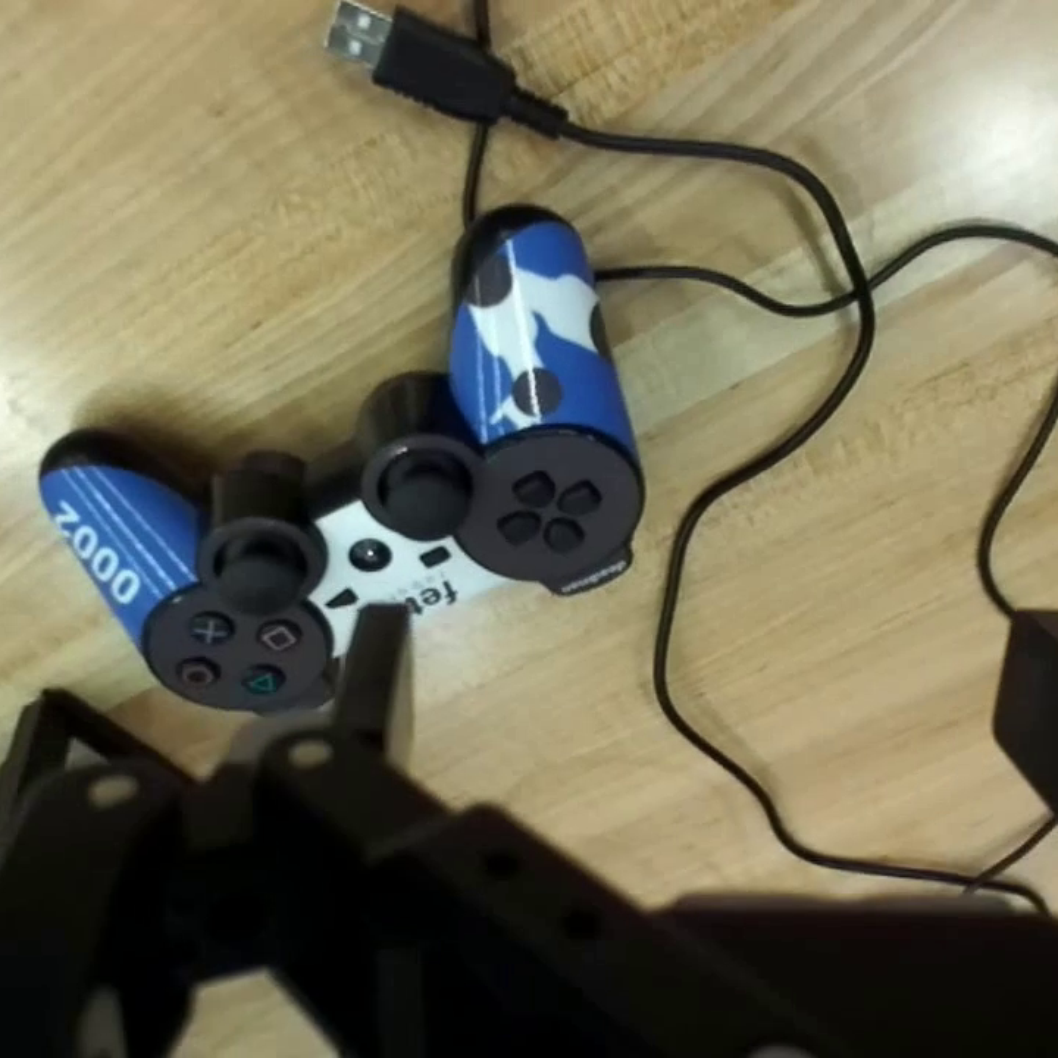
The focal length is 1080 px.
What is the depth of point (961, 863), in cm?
39.2
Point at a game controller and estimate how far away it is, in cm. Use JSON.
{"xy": [475, 494], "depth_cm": 24.1}
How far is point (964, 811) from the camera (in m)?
0.379
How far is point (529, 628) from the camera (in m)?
0.333
